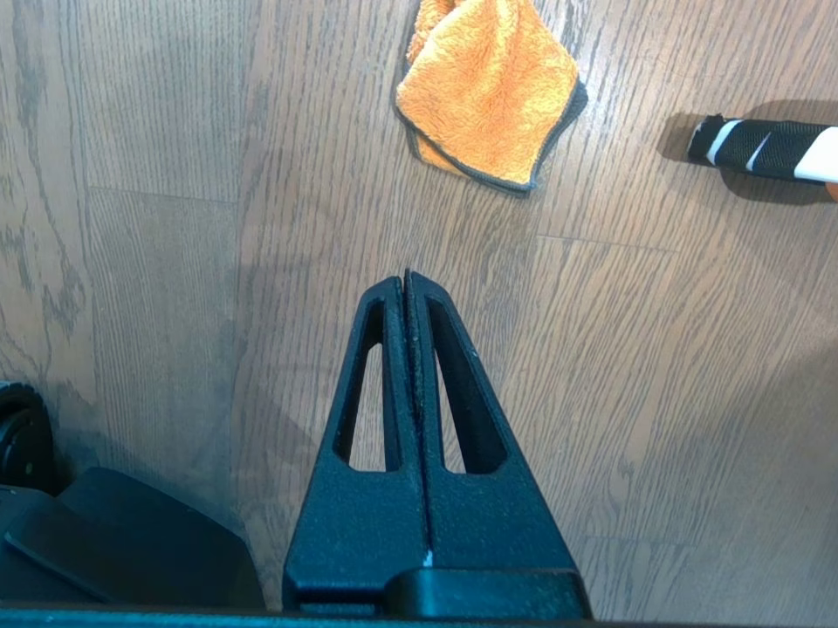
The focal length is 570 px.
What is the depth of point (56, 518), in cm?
36.5
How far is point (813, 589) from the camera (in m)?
0.593
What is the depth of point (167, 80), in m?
0.432
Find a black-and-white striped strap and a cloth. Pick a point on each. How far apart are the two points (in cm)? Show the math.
Black-and-white striped strap: at (758, 146), depth: about 36.3 cm
Cloth: at (485, 90), depth: about 39.2 cm
Gap across the image: about 17.7 cm
Depth gap = 39.2 - 36.3 = 2.9 cm
Distance = sqrt(gap across the image^2 + depth gap^2) = sqrt(17.7^2 + 2.9^2) = 17.9 cm
